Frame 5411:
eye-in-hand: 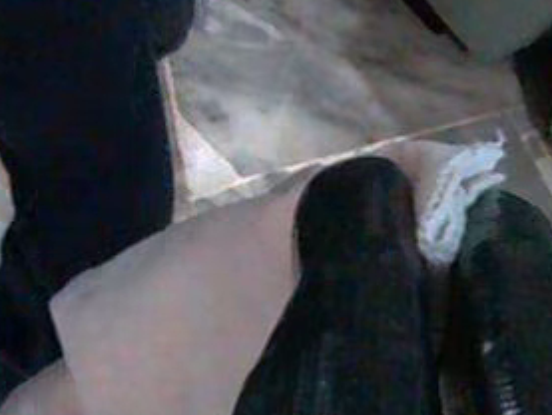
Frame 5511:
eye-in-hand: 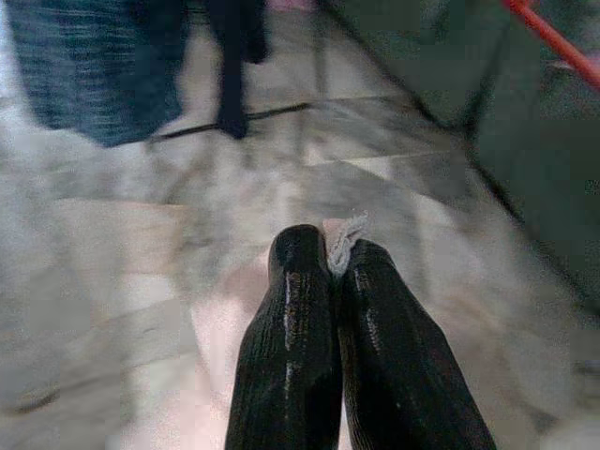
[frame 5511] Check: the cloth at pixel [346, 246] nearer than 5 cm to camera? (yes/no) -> no
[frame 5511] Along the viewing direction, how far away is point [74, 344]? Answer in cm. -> 79.5 cm
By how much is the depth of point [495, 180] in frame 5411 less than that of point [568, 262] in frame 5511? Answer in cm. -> 75.8 cm
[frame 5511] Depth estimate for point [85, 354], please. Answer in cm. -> 78.7 cm
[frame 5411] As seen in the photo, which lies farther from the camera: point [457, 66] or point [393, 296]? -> point [457, 66]
